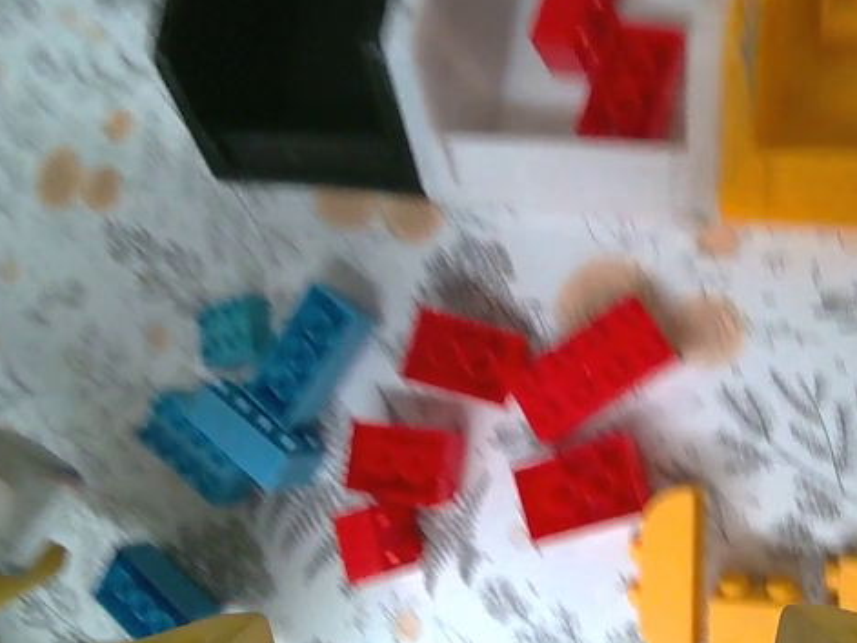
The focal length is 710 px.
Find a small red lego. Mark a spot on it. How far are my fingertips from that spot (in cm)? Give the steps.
Where the fingertips would meet: pixel (525, 641), depth ≈ 9.3 cm
Small red lego: pixel (468, 357), depth ≈ 30.1 cm
Ahead = object depth - fingertip depth = 30.1 - 9.3 = 20.8 cm
Right of the fingertips ≈ -2.1 cm
Down from the fingertips ≈ -4.1 cm
Straight-line distance = sqrt(ahead^2 + right^2 + down^2) = sqrt(20.8^2 + (-2.1)^2 + (-4.1)^2) = 21.3 cm
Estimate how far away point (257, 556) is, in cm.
35.4
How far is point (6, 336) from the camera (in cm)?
43.9
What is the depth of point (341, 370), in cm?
33.5
